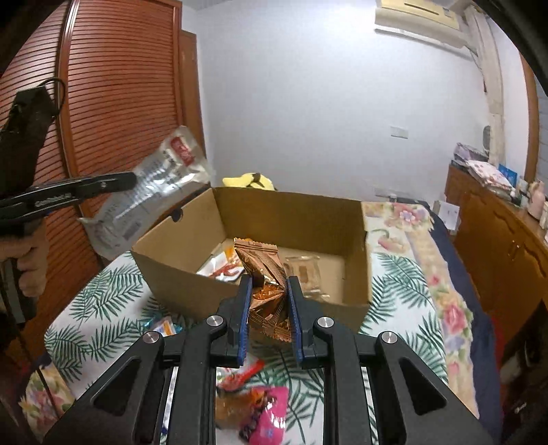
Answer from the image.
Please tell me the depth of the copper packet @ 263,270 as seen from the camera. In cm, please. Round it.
12 cm
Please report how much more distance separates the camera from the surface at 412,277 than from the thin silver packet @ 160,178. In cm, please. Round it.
13 cm
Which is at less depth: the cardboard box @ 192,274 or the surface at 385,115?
the cardboard box @ 192,274
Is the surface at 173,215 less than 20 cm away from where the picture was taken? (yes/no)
no
